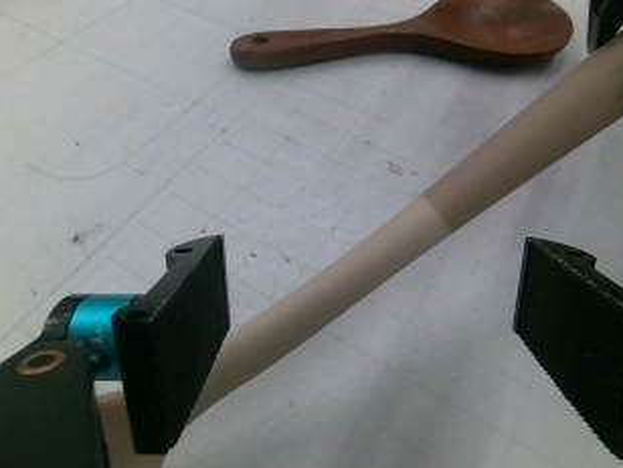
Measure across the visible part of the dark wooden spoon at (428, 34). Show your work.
Physical span ≈ 20.2 cm
Edge pixels: (239, 36), (571, 33)
Apparent span = √((571 − 239)² + (36 − 33)²) = 332 px
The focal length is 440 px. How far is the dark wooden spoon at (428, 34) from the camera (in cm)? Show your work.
Distance from the camera = focal length × physical span ÷ apparent span = 440 × 20.2 ÷ 332 = 26.8 cm
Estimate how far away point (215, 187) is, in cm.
20.4
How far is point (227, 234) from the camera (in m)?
0.190
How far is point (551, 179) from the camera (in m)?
0.220
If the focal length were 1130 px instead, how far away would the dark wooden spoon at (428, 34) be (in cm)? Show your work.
Distance from the camera = focal length × physical span ÷ apparent span = 1130 × 20.2 ÷ 332 = 68.8 cm
